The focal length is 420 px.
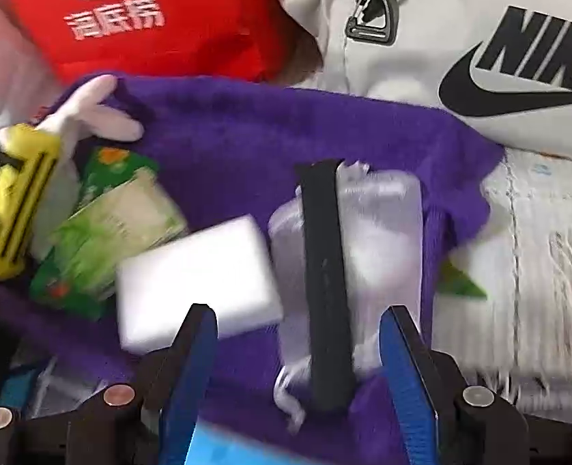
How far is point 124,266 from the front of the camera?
22.0cm

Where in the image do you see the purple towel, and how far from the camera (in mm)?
(276, 139), 288 mm

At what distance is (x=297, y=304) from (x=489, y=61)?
17.6cm

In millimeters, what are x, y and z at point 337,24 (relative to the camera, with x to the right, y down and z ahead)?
(33, -135, 250)

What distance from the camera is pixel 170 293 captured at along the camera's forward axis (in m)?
0.20

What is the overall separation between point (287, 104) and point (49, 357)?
0.23m

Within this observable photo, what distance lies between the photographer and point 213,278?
0.669ft

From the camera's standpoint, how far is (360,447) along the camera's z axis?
15.5cm

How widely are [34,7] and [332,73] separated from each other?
26.7 centimetres

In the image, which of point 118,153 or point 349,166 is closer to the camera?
point 349,166

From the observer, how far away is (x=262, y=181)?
0.27 metres

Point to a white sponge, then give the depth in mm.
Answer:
(198, 283), 204 mm

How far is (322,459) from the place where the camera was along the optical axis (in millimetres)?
140

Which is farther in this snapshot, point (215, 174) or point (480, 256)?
point (215, 174)

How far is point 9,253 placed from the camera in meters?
0.24

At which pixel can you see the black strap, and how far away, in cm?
(324, 283), 21.3 cm

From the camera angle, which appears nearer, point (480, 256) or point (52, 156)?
point (480, 256)

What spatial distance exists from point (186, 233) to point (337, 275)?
0.10 meters

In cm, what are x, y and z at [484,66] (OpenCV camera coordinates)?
(11.5, -9.5, 21.1)

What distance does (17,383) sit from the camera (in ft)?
0.75
